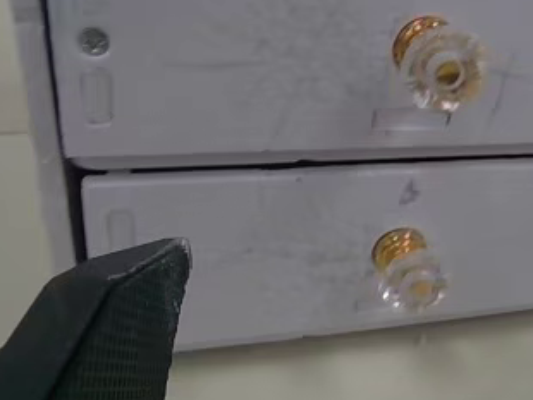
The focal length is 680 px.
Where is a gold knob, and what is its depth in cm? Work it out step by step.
Pixel: (439, 60)
Opposite edges: (418, 18), (465, 102)
Apparent size = √((465 - 418)² + (102 - 18)²) = 96 px
Physical size ≈ 2.1 cm
Distance from the camera = focal length × physical size / apparent size = 680 × 2.1 / 96 = 14.9 cm
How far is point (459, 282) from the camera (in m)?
0.19
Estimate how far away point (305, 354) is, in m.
0.19
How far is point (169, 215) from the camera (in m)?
0.15
